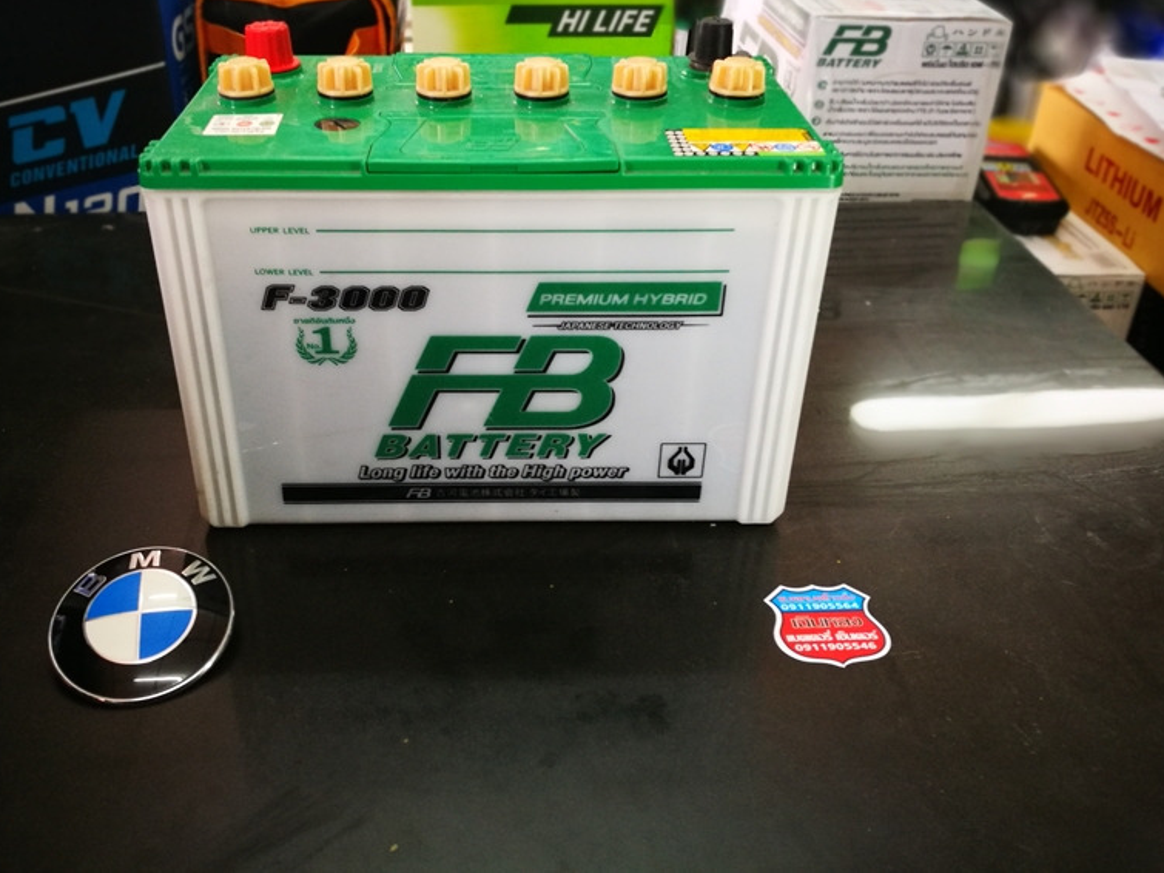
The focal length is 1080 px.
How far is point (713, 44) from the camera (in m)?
0.574
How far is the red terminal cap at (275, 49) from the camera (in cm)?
58.1
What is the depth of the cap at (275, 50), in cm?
58.1
